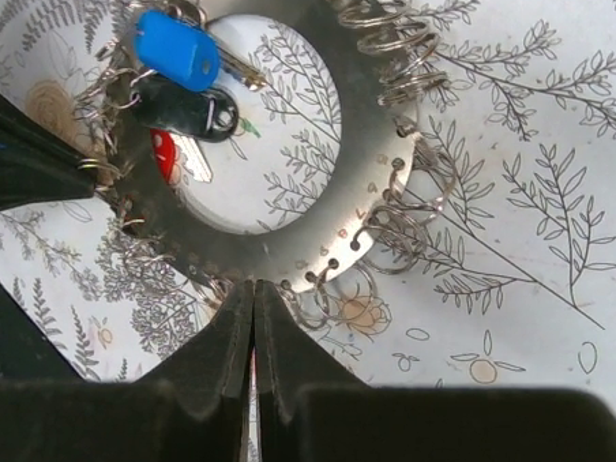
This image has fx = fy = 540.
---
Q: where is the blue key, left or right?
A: left
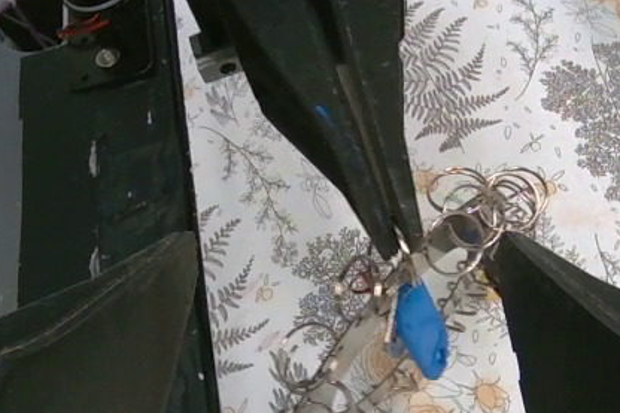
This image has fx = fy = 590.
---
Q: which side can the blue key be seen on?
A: right
